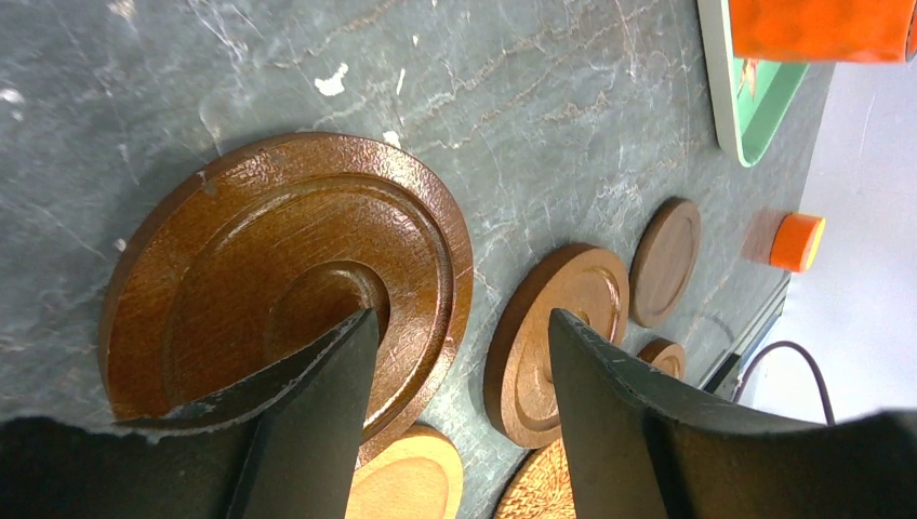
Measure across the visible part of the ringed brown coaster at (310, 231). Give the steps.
True size: about 11.0 cm
Edge pixels: (121, 257), (467, 320)
Size in the image = sqrt((467 - 121)^2 + (320 - 257)^2) = 352 px
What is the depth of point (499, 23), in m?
0.16
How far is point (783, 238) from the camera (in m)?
0.54
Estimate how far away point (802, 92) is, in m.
0.45
